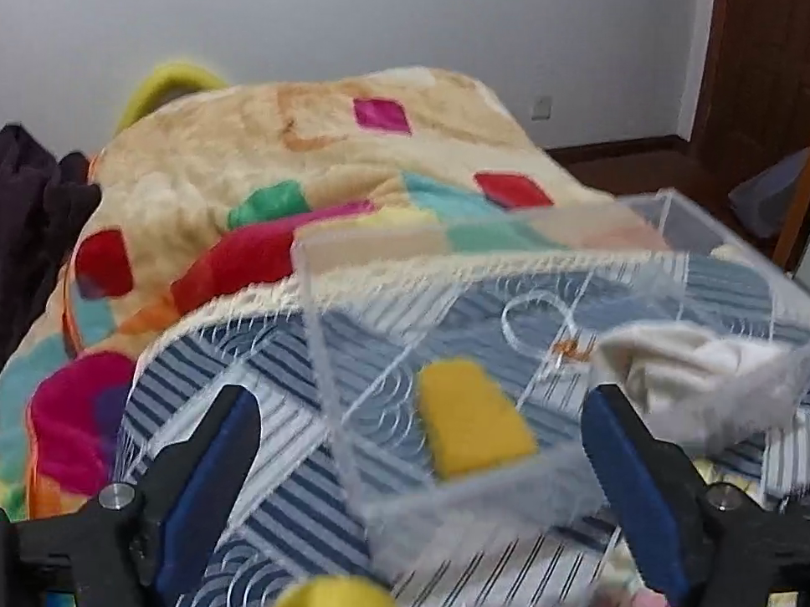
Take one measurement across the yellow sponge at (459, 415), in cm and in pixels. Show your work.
Real span ≈ 4.1 cm
Opposite edges: (423, 427), (511, 400)
Span in the image = √((511 − 423)² + (427 − 400)²) = 92 px
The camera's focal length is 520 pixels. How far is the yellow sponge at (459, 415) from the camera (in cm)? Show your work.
Distance = focal length × real span / span in the image = 520 × 4.1 / 92 = 23.2 cm
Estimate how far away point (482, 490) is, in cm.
14.7
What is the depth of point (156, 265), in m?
0.546
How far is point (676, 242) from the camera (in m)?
0.327
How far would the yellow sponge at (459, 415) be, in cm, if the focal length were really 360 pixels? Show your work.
Distance = focal length × real span / span in the image = 360 × 4.1 / 92 = 16.0 cm
